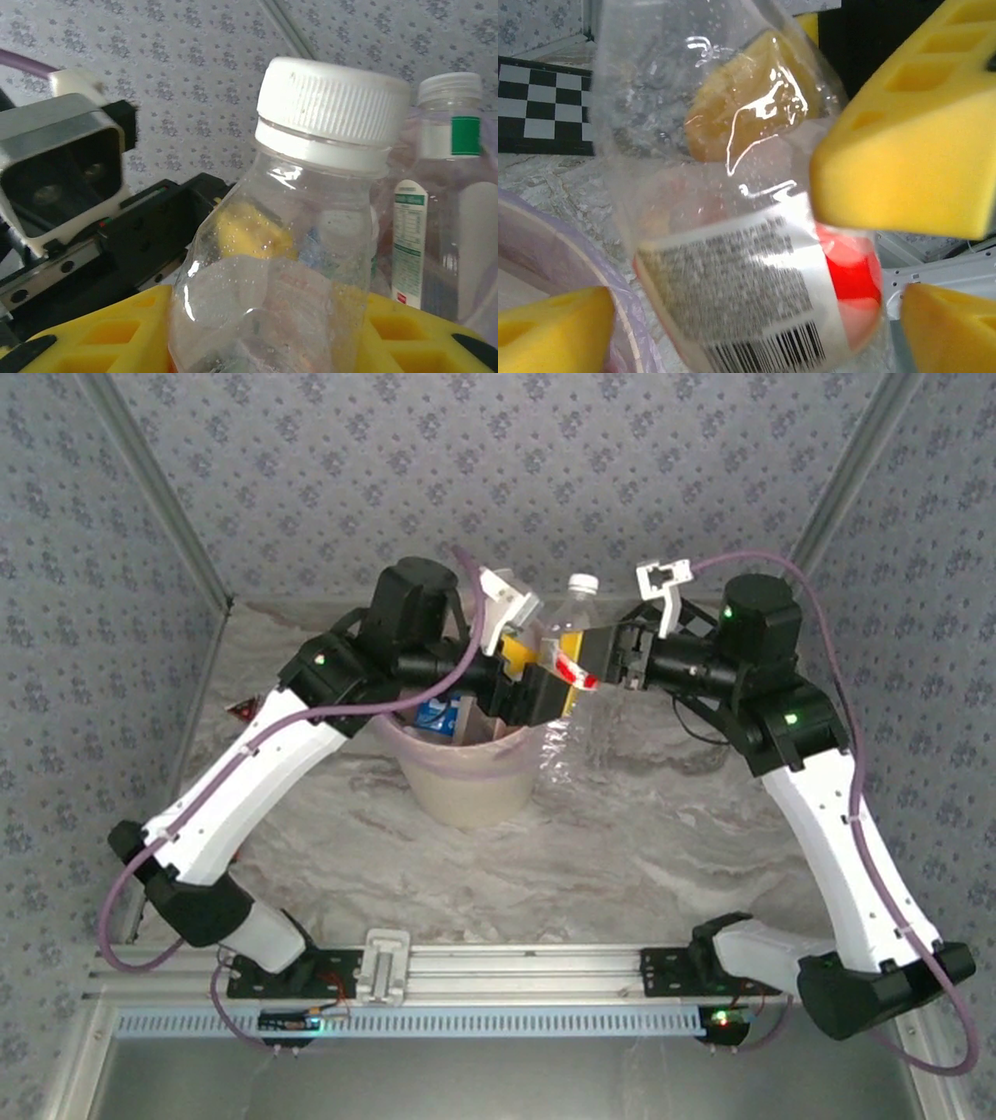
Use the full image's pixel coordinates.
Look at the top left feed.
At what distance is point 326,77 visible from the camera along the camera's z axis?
0.07m

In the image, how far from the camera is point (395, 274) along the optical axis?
0.22 m

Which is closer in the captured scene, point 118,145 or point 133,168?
point 118,145

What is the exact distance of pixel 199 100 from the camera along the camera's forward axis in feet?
2.50

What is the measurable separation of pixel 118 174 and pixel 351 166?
99 mm

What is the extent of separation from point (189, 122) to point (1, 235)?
602mm

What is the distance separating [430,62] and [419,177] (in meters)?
0.52

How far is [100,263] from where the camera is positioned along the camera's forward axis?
0.524 ft

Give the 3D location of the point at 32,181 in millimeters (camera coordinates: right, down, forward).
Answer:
(-74, -2, 102)

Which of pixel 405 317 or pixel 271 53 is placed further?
pixel 271 53

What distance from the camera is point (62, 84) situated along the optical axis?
11.8 centimetres

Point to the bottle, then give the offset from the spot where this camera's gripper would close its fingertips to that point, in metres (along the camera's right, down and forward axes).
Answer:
(311, 233), offset (0.014, -0.024, -0.018)

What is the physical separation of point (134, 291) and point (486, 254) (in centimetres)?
20.6

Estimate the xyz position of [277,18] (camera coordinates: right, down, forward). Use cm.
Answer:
(7.1, -43.6, 78.3)

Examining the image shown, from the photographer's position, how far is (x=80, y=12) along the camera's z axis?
61.7cm

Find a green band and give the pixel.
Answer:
(466, 136)

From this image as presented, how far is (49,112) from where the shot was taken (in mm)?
103

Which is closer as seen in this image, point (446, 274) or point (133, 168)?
point (446, 274)

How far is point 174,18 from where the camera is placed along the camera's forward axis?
0.69 metres
